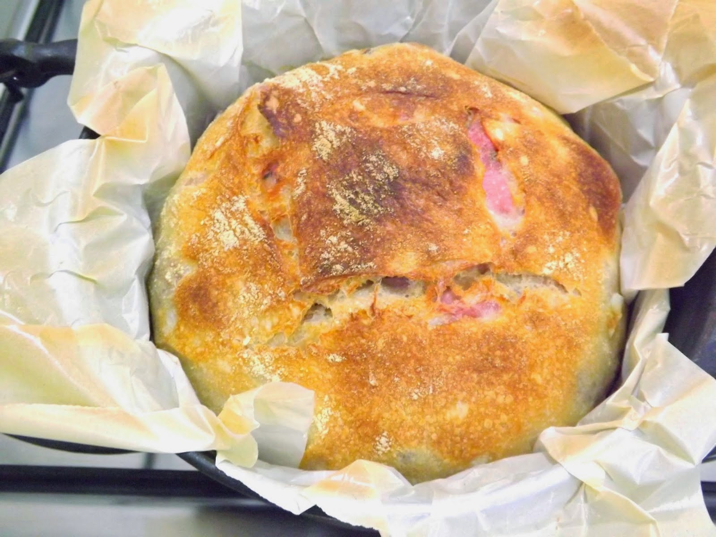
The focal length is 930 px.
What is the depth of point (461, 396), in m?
0.39
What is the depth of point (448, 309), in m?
0.40
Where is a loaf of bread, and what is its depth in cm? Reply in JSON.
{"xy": [397, 259], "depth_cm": 39.5}
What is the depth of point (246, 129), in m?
0.43
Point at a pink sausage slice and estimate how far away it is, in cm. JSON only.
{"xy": [493, 176], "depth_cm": 41.8}
